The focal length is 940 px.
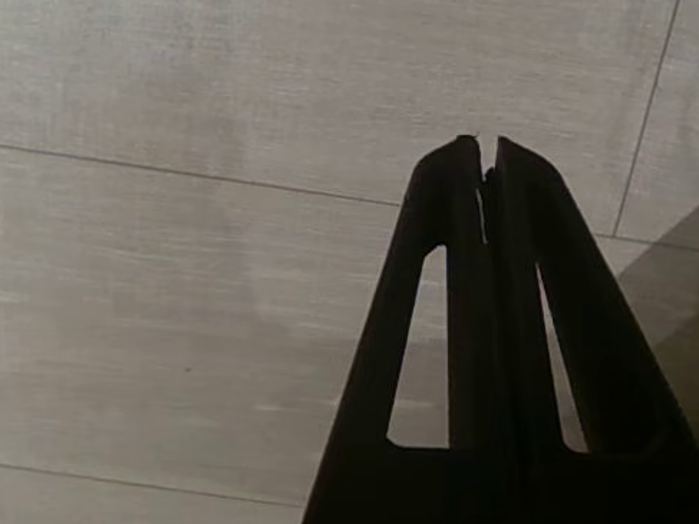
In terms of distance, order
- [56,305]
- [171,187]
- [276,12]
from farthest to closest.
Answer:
[56,305] > [171,187] > [276,12]

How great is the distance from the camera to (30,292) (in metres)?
0.502

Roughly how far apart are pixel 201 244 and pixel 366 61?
0.422ft

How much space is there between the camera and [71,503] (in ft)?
1.857

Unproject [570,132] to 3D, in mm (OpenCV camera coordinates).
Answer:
(107, -63, 441)

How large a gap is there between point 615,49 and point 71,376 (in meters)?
0.335

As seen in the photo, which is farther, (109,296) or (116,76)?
(109,296)

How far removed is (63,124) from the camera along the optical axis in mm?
456

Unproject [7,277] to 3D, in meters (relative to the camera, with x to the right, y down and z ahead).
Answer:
(-0.178, 0.007, 0.499)

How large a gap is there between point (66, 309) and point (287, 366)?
0.396 ft

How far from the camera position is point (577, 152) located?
17.52 inches

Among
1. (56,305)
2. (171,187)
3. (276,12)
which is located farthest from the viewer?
(56,305)

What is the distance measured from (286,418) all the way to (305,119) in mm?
175

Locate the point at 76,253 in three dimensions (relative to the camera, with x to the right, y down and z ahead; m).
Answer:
(-0.139, -0.006, 0.489)

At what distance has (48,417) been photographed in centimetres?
53.8

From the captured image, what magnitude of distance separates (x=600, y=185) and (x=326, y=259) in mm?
142

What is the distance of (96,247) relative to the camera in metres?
0.487

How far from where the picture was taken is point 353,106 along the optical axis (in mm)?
442

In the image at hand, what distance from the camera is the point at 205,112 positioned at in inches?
17.65

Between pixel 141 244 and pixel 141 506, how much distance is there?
0.172 metres

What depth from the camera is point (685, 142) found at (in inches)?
17.26

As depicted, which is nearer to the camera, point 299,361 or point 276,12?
point 276,12
